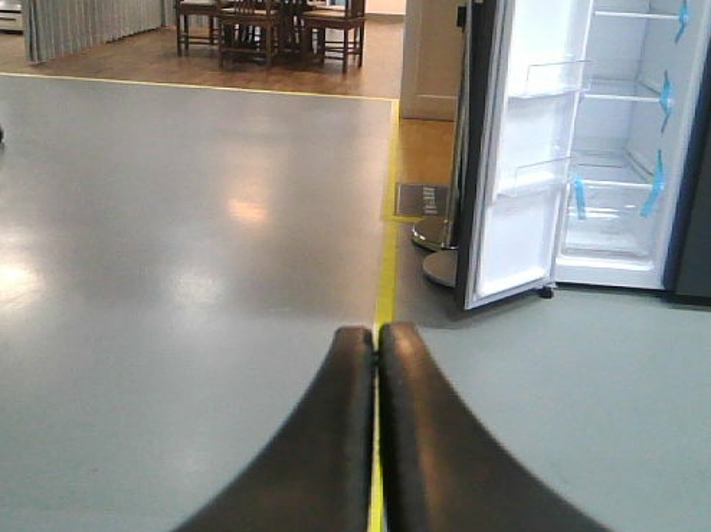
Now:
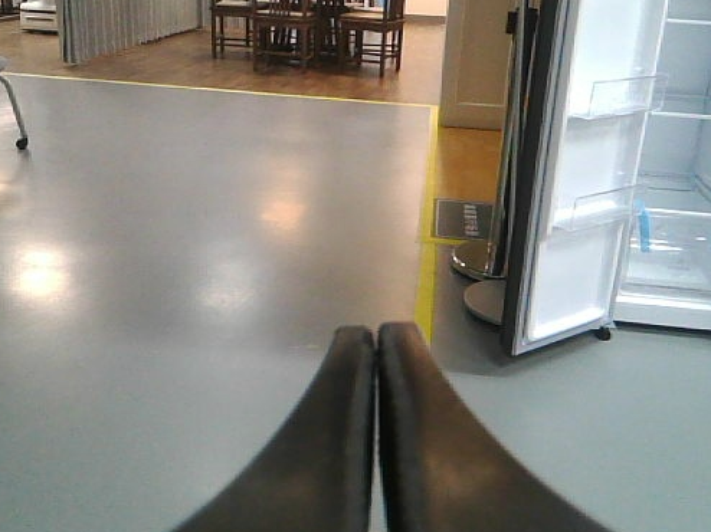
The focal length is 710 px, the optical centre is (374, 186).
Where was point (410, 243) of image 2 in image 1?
[374, 221]
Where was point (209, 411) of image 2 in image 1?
[195, 363]
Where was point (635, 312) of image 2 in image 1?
[574, 274]
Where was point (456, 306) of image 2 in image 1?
[417, 274]
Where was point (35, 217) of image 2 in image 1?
[16, 204]
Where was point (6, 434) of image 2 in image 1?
[12, 386]
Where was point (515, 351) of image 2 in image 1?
[468, 306]
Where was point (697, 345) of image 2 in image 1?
[627, 301]
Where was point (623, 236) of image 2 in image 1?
[561, 204]
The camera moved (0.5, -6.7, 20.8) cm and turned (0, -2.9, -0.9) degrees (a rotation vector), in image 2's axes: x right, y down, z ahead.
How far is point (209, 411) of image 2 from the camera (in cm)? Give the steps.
In image 1: (195, 363)
Lens distortion: small
Without the rotation = (195, 363) rotated by (0, 2.9, 0.9) degrees = (230, 358)
Shift in y = 358 − 411 = -53 px
Pixels from centre = 358 − 186 = 172 px
Depth = (focal length × move down − pixels from centre × move ahead) / shift = (710 × (-6.7) − 172 × 20.8) / (-53) = (-4757 − 3577.6) / (-53) = -8334.6 / (-53) = 157.3 cm
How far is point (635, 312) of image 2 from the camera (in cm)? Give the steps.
In image 1: (574, 274)
Lens distortion: small
Without the rotation = (574, 274) rotated by (0, 2.9, 0.9) degrees = (612, 279)
Shift in y = 279 − 312 = -33 px
Pixels from centre = 279 − 186 = 93 px
Depth = (focal length × move down − pixels from centre × move ahead) / shift = (710 × (-6.7) − 93 × 20.8) / (-33) = (-4757 − 1934.4) / (-33) = -6691.4 / (-33) = 202.8 cm
